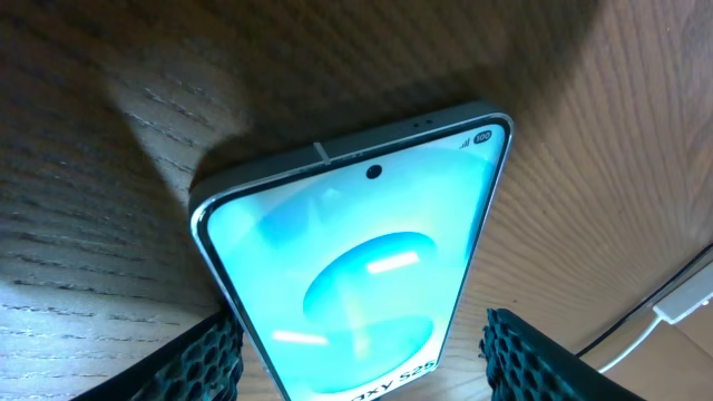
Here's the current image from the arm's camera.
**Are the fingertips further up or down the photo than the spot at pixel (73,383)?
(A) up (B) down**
(A)

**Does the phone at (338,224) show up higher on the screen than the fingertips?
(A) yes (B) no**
(A)

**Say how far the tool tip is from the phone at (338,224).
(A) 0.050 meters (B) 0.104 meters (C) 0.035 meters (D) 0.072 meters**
(C)

